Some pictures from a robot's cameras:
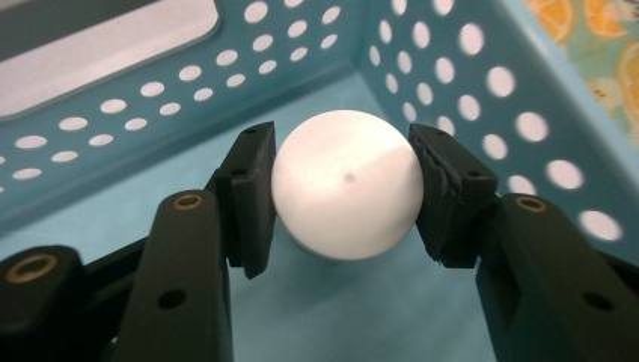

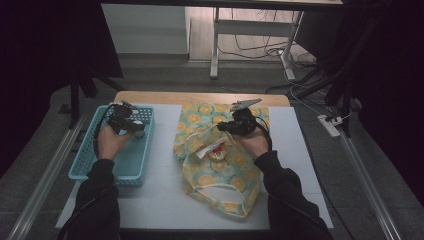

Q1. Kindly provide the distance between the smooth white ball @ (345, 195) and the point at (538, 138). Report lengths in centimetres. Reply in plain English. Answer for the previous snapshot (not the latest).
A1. Straight-line distance, the smooth white ball @ (345, 195) to the point at (538, 138): 5.5 centimetres.

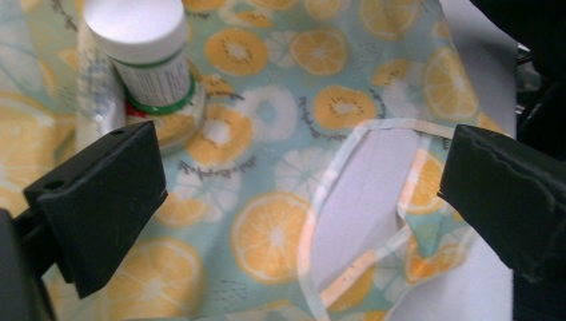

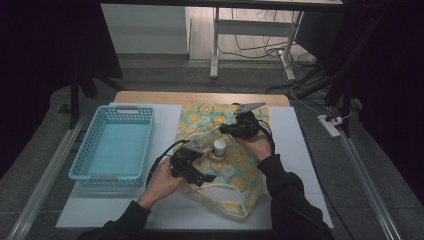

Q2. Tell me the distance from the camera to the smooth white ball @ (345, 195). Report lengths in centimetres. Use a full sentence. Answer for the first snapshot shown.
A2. Along the camera's viewing axis, the smooth white ball @ (345, 195) is 8.3 centimetres out.

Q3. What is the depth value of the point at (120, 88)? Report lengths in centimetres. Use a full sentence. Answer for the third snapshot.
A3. The depth of the point at (120, 88) is 15.3 centimetres.

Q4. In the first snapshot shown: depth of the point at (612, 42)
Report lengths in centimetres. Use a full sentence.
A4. The point at (612, 42) appears at a camera distance of 17.4 centimetres.

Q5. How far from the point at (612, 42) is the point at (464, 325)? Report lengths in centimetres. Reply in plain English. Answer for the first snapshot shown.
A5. Straight-line distance, the point at (464, 325) to the point at (612, 42): 16.8 centimetres.

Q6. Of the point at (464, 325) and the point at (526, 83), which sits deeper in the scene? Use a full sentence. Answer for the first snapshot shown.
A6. Comparing how far the point at (464, 325) and the point at (526, 83) are from the camera, the farther is the point at (464, 325).

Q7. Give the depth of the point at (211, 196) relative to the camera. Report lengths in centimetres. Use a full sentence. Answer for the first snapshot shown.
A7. The distance between the lens and the point at (211, 196) is 7.9 centimetres.

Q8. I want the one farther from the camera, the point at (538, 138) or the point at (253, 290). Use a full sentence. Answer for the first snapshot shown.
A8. Comparing how far the point at (538, 138) and the point at (253, 290) are from the camera, the farther is the point at (253, 290).

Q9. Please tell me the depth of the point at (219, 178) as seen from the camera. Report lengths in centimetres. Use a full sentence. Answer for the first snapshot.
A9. In camera coordinates, the point at (219, 178) has a depth of 8.0 centimetres.

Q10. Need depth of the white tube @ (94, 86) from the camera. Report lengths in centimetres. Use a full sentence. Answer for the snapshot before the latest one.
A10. The white tube @ (94, 86) lies at roughly 14.0 centimetres from the camera.

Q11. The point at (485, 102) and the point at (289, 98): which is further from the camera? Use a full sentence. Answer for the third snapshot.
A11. Comparing how far the point at (485, 102) and the point at (289, 98) are from the camera, the farther is the point at (485, 102).

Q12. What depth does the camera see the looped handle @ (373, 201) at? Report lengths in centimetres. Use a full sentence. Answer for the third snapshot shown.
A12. From the lens, the looped handle @ (373, 201) is about 18.8 centimetres away.

